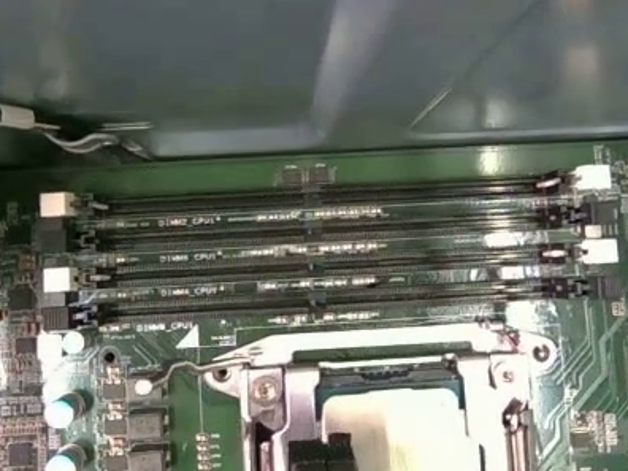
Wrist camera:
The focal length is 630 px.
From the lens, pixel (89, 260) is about 17.3 cm away.
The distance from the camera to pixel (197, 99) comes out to 14.3 cm.
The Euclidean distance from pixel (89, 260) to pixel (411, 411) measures 9.9 cm.
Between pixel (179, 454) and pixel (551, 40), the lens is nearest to pixel (551, 40).
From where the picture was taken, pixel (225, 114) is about 15.7 cm away.
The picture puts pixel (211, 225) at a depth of 18.3 cm.
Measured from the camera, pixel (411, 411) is 17.8 cm away.
